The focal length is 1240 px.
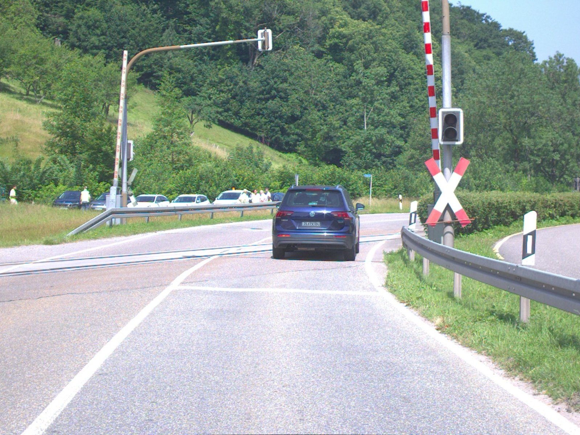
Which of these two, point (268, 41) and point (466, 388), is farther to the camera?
point (268, 41)

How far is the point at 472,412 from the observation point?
883cm

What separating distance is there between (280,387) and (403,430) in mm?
1726

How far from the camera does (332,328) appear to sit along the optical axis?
46.0 feet

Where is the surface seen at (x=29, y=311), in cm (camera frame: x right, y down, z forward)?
(-320, 114, 1527)

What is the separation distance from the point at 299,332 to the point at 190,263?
11.7 m

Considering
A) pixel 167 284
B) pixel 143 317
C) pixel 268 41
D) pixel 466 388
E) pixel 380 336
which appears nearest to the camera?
pixel 466 388

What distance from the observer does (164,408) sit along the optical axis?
8670mm

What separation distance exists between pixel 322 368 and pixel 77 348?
2.48 m

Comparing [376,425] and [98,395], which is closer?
[376,425]

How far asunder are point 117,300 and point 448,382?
7.62 meters

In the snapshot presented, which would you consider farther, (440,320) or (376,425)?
(440,320)

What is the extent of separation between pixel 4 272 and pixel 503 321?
36.2ft

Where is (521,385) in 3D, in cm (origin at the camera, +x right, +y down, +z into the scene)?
(188, 135, 1008)

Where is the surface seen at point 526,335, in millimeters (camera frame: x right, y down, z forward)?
(2270, 1128, 11947)

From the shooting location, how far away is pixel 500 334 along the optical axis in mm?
12531

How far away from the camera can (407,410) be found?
8927 millimetres

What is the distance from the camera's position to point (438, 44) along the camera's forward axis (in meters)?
23.5

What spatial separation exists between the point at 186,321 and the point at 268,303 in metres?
2.69

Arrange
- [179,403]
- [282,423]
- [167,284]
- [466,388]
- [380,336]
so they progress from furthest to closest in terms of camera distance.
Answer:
[167,284], [380,336], [466,388], [179,403], [282,423]

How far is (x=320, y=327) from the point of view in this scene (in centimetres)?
1414

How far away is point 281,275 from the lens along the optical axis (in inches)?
880

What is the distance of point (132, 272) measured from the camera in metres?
22.3
